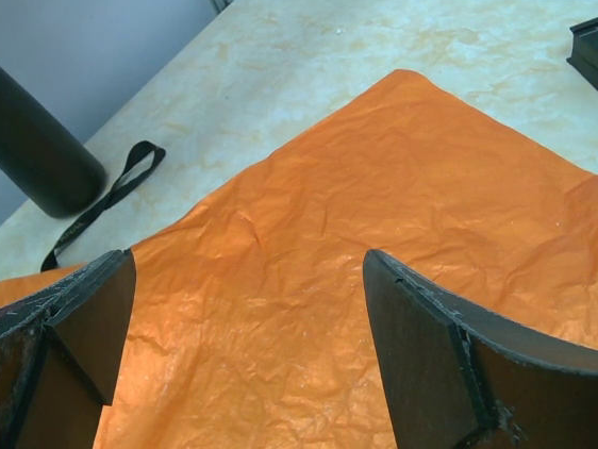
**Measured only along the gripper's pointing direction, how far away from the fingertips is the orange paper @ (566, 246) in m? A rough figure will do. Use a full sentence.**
Ignoring sideways offset, the orange paper @ (566, 246) is ahead of the fingertips along the gripper's pointing direction by 0.11 m.

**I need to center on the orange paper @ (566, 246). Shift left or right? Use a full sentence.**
To line up with the orange paper @ (566, 246), the gripper must shift right.

